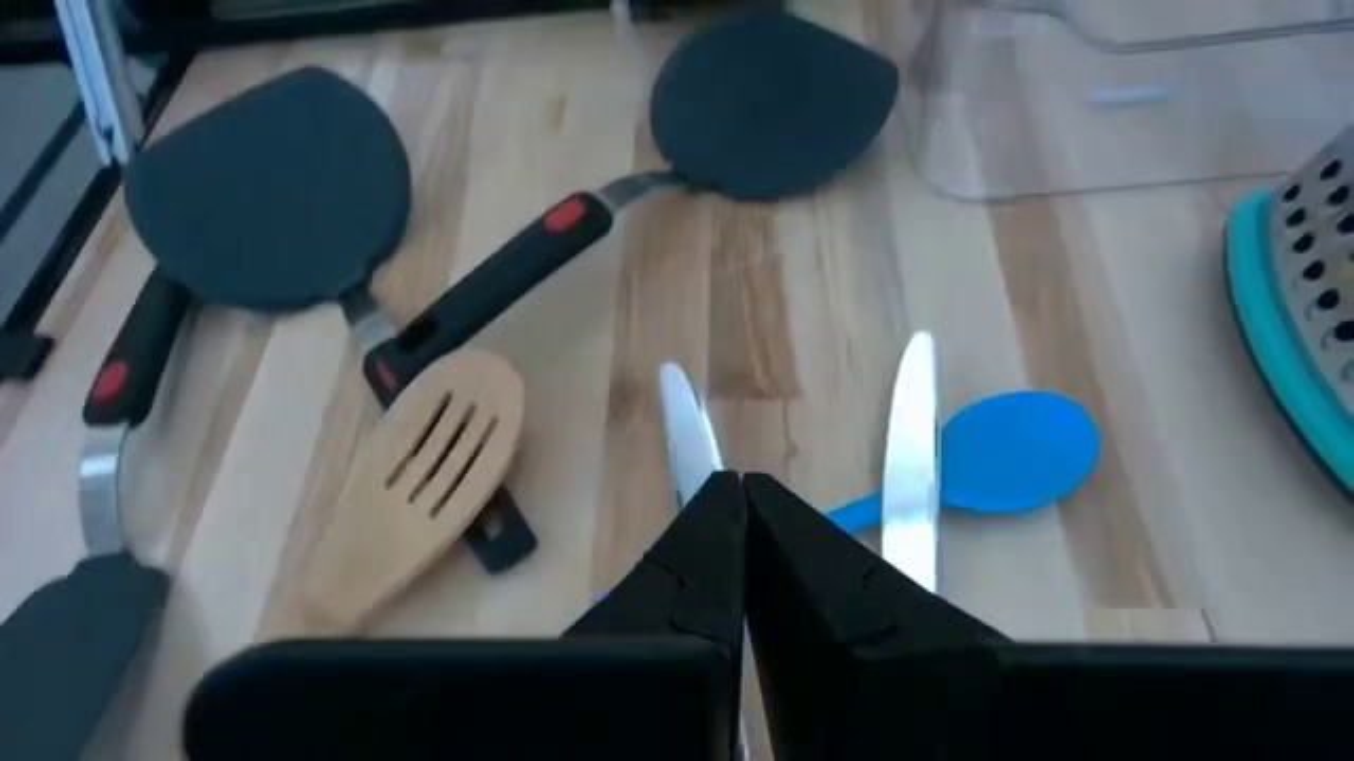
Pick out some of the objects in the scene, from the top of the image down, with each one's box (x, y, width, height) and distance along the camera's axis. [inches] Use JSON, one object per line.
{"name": "clear plastic container", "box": [895, 0, 459, 199], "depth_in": 13.9}
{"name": "black spatula", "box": [364, 13, 535, 372], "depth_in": 13.8}
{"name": "black spatula", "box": [127, 68, 408, 505], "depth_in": 13.4}
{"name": "teal grater", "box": [1227, 129, 127, 364], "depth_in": 9.9}
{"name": "black spatula", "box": [0, 273, 188, 488], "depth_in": 10.2}
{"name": "silver butter knife", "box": [882, 332, 57, 260], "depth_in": 9.9}
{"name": "wooden slotted spatula", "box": [296, 349, 229, 285], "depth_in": 10.6}
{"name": "silver butter knife", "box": [658, 364, 93, 397], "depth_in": 10.7}
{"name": "blue plastic spoon", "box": [829, 391, 271, 142], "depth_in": 9.9}

